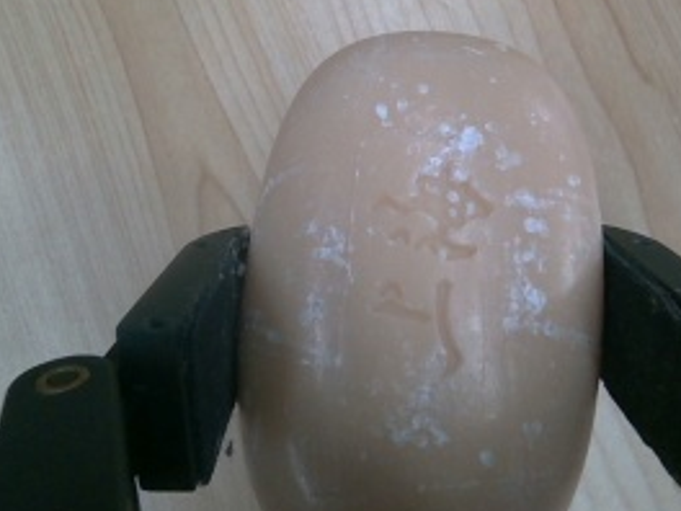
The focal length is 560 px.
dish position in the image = not visible
